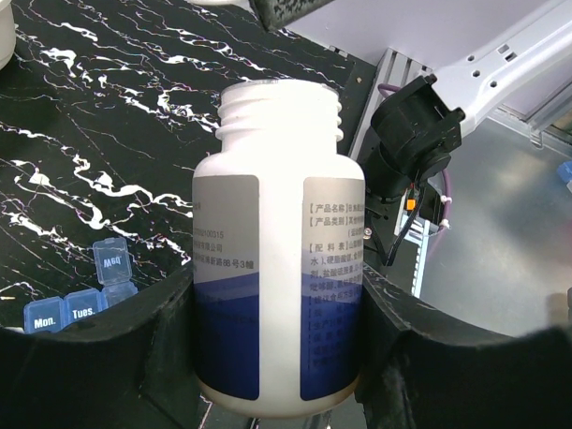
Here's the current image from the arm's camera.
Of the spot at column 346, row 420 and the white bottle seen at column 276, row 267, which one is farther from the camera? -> The spot at column 346, row 420, I'd say.
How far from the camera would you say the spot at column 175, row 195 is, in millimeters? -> Depth: 401 millimeters.
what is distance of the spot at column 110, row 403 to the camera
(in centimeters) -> 6 centimeters from the camera.
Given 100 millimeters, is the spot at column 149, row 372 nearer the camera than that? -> Yes.
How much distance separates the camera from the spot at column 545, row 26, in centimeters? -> Its depth is about 32 centimeters.
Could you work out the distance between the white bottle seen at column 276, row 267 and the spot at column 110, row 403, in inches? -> Around 2 inches, point to point.
